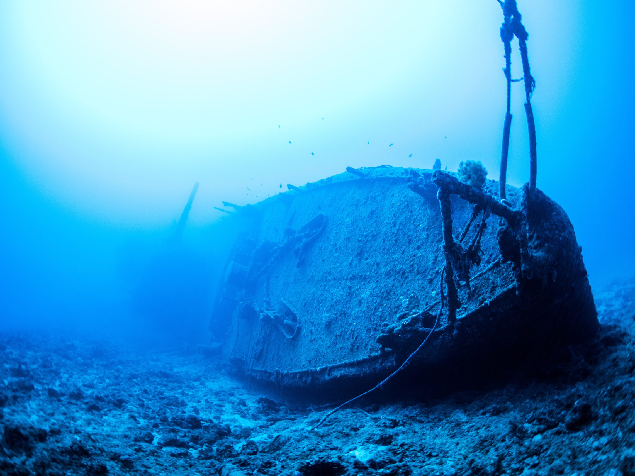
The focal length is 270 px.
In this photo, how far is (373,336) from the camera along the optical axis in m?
4.81

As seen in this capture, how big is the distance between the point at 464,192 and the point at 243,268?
8764mm

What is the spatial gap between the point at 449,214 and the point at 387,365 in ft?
7.57

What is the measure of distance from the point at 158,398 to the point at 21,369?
4.17 metres

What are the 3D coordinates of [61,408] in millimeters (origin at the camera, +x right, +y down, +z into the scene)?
(-4800, 3199, 5143)

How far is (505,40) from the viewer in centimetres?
439

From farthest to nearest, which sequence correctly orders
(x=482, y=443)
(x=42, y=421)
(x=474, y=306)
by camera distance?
(x=42, y=421) > (x=474, y=306) > (x=482, y=443)

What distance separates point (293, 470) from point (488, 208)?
136 inches

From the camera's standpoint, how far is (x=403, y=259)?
17.2 feet

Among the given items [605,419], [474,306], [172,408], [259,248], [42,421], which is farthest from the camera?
[259,248]

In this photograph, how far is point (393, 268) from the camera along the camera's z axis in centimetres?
532

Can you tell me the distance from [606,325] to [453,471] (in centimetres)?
407

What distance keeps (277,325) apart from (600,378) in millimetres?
5978

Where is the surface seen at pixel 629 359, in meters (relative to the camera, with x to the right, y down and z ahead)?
(3.11, 1.22, 2.75)

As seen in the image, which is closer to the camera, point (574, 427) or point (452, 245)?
point (574, 427)

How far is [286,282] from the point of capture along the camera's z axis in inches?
327

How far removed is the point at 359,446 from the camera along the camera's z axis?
296cm

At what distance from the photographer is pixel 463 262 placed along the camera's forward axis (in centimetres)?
330

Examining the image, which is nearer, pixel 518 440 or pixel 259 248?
pixel 518 440

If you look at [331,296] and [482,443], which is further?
[331,296]

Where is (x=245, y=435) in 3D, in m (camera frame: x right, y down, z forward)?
(-1.14, 3.15, 4.36)

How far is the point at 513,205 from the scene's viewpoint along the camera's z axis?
4038 mm

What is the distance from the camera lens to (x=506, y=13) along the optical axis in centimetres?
399
